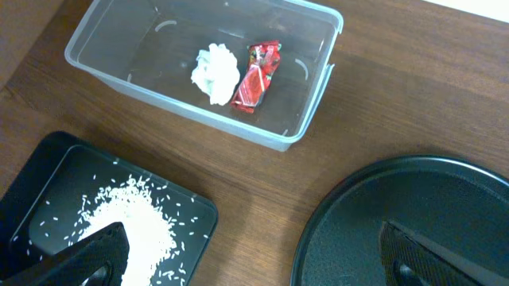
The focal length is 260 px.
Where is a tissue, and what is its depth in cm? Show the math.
Location: (216, 75)
Edge pixels: (199, 88), (235, 58)
Size in pixels = sqrt((235 - 199)^2 + (88 - 58)^2) = 47 px
Physical size ≈ 6.8 cm
Distance from the camera = focal length * physical size / size in pixels = 260 * 6.8 / 47 = 37.6 cm
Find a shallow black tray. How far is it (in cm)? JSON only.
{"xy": [66, 171], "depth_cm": 37.7}
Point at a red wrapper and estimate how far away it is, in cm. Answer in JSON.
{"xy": [264, 51], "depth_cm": 39.4}
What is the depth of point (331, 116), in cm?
39.2
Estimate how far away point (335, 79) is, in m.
0.41
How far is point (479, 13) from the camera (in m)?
0.43
